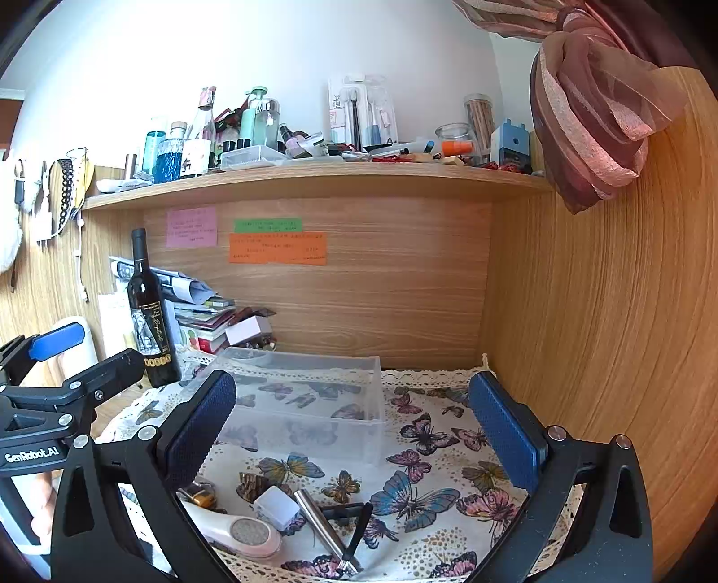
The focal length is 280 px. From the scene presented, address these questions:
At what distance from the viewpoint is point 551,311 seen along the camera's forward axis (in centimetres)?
27.7

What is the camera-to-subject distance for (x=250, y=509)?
0.21m

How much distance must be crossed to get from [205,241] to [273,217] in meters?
0.17

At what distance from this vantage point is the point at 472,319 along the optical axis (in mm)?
523

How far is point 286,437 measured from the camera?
0.29 metres

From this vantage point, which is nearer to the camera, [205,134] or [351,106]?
[205,134]

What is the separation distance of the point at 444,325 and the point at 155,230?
2.268 ft

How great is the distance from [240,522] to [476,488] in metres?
0.24

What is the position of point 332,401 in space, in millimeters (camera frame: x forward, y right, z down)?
(423, -33, 168)

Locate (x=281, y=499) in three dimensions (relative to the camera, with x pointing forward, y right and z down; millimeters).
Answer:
(205, -68, 192)

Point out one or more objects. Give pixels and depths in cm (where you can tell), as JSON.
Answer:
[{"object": "dark wine bottle", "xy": [148, 310], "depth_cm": 37.2}, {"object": "small white cube", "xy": [276, 507], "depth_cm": 19.4}, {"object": "wooden shelf", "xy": [314, 180]}, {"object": "clear plastic bin", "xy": [305, 395]}, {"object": "silver metal tube", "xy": [321, 525], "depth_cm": 18.4}, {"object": "curtain", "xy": [588, 112]}]

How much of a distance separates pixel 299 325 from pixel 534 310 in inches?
16.99

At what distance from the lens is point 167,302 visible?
42.2 cm

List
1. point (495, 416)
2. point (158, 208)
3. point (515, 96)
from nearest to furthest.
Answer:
point (495, 416), point (515, 96), point (158, 208)

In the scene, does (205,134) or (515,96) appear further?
(515,96)

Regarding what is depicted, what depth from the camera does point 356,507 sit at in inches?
8.50

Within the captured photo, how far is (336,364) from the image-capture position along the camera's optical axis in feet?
1.47

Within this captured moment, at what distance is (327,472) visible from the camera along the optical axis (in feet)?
0.91
